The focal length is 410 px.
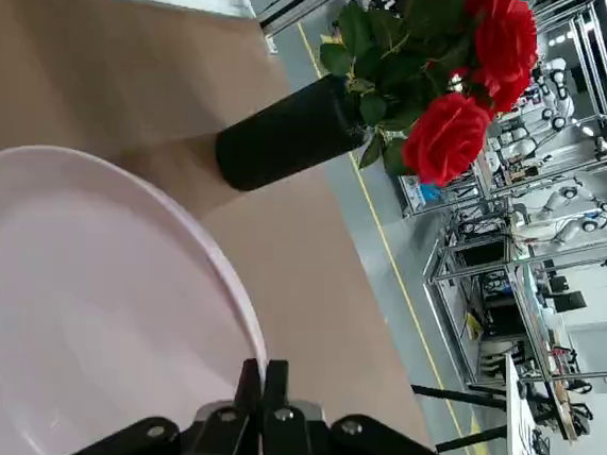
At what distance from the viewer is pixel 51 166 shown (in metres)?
0.15

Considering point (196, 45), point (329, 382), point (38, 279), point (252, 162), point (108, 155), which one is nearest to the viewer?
point (38, 279)

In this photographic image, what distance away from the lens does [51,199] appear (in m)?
0.16

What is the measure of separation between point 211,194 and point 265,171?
7.6 cm

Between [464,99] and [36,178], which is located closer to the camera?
[36,178]

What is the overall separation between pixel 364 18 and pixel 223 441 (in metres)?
0.46

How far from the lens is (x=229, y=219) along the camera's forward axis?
0.55m

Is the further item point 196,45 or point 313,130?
point 196,45

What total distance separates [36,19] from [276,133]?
0.877 ft

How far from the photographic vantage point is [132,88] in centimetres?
46.3

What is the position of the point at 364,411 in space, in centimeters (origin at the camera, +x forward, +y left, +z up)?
(70.9, -10.5, -31.9)

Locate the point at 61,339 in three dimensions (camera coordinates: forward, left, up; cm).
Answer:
(18.7, 11.3, -5.3)

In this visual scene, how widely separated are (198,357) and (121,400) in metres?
0.05

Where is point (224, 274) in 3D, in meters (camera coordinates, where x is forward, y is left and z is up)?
(0.147, 0.028, -0.017)

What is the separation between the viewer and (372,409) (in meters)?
0.73

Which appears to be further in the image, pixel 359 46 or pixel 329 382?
pixel 329 382

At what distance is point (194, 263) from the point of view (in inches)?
6.24

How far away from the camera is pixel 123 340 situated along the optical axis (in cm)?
18.2

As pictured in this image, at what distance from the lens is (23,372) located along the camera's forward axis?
19.1 centimetres

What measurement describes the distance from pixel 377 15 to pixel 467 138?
16.2 cm

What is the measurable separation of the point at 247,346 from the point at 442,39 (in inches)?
16.04

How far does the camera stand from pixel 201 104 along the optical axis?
1.839 feet

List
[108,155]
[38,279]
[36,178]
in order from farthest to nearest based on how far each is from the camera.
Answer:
[108,155]
[38,279]
[36,178]
